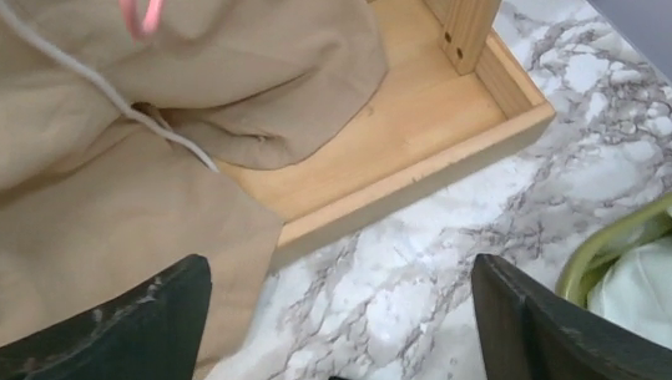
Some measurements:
[INFO] camera depth of the surface at (x=196, y=21): 41.9 centimetres
[INFO] Distance (the surface at (x=259, y=76), the surface at (x=129, y=237)): 17.8 centimetres
[INFO] deeper of the surface at (x=652, y=13) and the surface at (x=110, y=360): the surface at (x=652, y=13)
